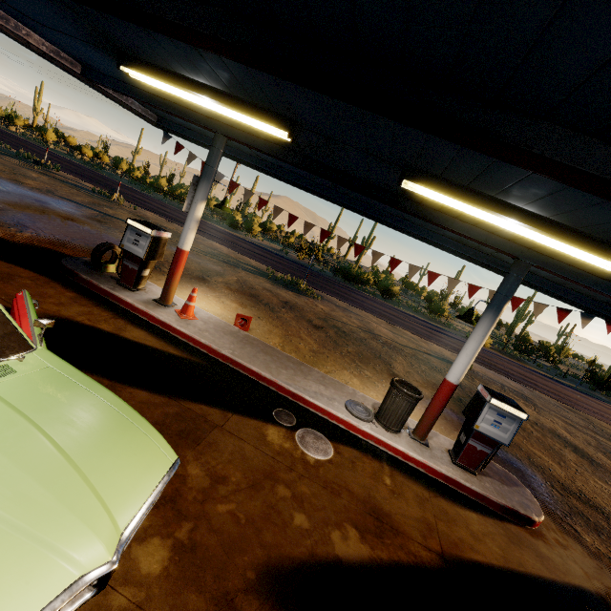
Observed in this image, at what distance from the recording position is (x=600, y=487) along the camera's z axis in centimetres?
802

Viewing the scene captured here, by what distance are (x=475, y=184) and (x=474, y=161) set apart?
63cm

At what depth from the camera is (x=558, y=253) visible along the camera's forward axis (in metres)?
4.77

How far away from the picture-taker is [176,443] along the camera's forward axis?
12.6ft

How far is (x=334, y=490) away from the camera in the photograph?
423 cm

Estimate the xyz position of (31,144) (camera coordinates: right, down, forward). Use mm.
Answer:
(-25866, -15213, 28891)

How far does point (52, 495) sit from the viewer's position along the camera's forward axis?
1.87 m

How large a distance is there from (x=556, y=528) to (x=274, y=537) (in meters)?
5.77

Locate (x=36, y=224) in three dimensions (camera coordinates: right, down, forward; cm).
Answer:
(-792, -238, 901)

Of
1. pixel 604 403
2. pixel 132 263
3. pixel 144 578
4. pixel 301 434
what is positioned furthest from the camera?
pixel 604 403

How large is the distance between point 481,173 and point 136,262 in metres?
6.72

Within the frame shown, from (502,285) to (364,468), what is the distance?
157 inches

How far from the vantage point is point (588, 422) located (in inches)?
536

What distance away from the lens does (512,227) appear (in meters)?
3.78

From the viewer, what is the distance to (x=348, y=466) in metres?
4.82

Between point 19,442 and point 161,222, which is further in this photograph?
point 161,222

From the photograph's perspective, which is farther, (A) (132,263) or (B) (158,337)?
(A) (132,263)

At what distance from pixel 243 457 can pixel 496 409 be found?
451 centimetres

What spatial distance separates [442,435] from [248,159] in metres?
8.57

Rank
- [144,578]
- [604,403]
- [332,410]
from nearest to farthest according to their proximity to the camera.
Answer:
[144,578], [332,410], [604,403]

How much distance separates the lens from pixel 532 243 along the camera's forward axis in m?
4.90

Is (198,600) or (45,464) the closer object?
(45,464)

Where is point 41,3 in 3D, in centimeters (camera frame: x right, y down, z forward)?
(-349, -399, 404)
